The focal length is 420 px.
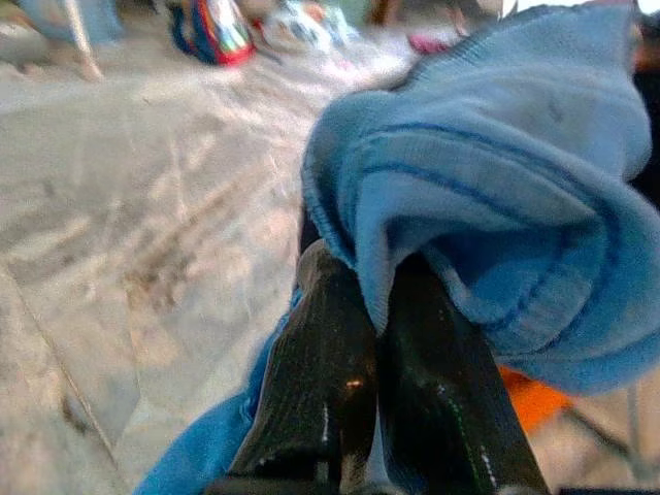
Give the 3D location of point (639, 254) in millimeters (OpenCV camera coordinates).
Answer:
(44, 2, 59)

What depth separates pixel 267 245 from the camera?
1.09 m

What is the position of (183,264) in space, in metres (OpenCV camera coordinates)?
(-0.346, 0.051, 1.002)

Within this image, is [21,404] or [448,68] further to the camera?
[21,404]

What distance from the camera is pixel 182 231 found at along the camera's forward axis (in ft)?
3.51

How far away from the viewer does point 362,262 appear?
0.06 metres

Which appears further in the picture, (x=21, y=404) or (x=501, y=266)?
(x=21, y=404)

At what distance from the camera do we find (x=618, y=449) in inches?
33.90

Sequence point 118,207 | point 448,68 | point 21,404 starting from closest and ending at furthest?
point 448,68 < point 21,404 < point 118,207

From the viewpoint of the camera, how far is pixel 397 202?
0.06 m

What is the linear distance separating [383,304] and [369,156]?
0.02 metres

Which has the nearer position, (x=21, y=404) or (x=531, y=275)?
(x=531, y=275)

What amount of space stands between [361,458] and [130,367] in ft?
2.89

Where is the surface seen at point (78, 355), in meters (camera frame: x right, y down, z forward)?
(-0.487, 0.218, 0.820)

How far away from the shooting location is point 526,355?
71mm

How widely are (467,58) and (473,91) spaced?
0.053 feet

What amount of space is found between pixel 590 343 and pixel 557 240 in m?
0.02

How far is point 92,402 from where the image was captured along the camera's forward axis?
77.0 centimetres

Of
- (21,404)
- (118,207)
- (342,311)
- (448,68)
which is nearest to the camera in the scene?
(342,311)

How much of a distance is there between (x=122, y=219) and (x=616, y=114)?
114.1cm

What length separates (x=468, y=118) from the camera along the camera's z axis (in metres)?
0.06

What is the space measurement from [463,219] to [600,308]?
0.03m

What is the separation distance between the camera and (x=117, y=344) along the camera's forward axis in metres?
0.84
